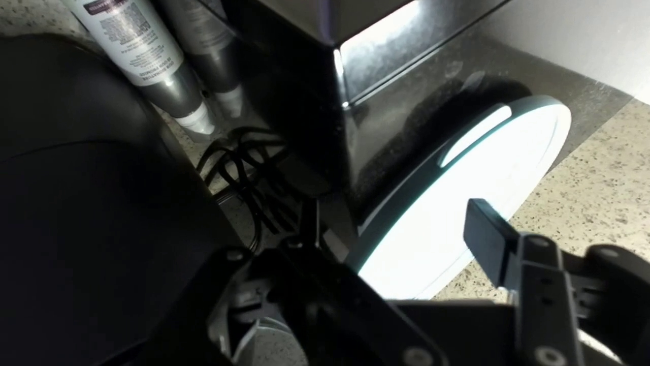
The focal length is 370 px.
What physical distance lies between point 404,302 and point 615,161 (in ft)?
1.742

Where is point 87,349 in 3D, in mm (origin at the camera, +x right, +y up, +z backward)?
(-85, -59, -131)

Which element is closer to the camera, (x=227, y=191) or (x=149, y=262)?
(x=149, y=262)

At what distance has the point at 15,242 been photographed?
0.519 feet

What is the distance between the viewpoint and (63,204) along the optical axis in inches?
6.92

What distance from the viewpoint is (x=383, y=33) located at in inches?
4.68

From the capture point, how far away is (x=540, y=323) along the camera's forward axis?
7.8 centimetres

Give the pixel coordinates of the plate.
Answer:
[446, 213]

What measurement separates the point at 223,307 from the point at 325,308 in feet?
0.084

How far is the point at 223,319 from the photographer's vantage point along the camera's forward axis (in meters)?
0.090

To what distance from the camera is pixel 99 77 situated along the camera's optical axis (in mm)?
277

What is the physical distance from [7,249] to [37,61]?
0.160 meters

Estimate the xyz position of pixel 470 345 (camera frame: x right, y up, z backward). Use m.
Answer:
(0.032, -0.036, -0.083)

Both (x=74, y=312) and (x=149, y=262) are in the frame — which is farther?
(x=149, y=262)

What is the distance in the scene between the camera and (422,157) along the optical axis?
0.189 metres

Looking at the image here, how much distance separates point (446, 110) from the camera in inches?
6.90

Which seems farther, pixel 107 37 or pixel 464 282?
pixel 464 282

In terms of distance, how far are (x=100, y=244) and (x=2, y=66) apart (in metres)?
0.166
